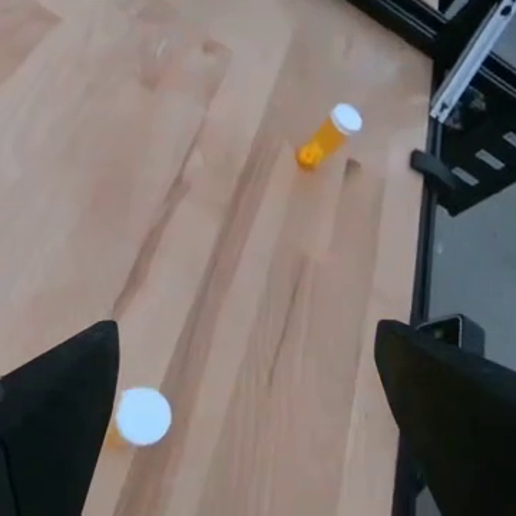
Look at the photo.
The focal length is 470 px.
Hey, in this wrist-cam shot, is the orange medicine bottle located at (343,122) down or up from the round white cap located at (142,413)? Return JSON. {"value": "up"}
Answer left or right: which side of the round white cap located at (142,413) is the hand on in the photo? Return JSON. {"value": "right"}
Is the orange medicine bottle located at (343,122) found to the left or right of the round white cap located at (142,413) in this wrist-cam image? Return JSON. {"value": "right"}
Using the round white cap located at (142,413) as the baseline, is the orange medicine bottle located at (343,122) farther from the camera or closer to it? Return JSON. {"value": "farther"}
